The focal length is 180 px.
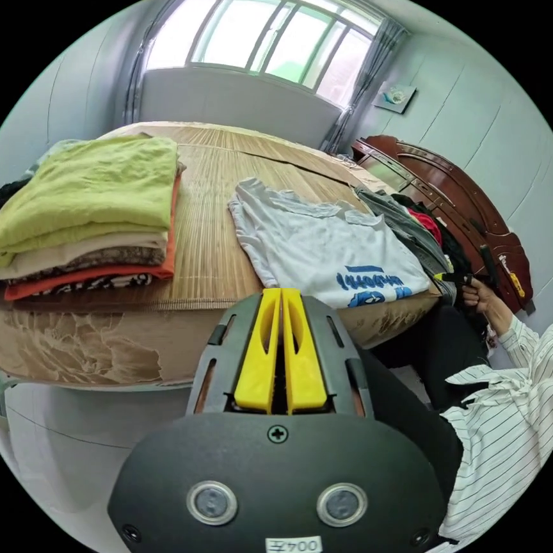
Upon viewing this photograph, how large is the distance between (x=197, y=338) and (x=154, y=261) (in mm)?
172

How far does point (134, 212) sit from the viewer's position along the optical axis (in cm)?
22.4

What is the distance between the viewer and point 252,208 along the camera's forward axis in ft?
1.73

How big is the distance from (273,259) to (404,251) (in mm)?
791

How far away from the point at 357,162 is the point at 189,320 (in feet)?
10.77

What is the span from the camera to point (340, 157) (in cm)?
252.5

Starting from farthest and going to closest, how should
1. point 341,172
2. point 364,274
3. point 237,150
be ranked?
point 341,172 → point 237,150 → point 364,274

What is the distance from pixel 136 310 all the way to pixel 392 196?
6.414 feet

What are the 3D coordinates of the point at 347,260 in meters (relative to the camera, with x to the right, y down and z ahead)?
(0.228, -0.055, 0.561)

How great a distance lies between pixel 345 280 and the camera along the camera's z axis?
0.47 m

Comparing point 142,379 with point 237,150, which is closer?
point 142,379

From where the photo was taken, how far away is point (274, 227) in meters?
0.51

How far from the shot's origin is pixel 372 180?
204.6 centimetres

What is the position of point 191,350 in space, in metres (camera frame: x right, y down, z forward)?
(-0.178, 0.151, 0.333)

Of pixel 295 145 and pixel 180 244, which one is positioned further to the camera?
pixel 295 145

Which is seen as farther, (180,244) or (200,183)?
(200,183)

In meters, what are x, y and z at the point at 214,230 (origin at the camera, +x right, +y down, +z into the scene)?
(-0.164, -0.124, 0.457)

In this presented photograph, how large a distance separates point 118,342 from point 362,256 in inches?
29.34

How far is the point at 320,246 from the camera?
1.818 ft

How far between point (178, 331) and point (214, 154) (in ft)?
3.33

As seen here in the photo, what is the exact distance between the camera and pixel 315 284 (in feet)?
1.32

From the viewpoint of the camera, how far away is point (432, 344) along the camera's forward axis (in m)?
0.64

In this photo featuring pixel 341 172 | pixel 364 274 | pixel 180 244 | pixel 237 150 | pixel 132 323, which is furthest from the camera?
pixel 341 172
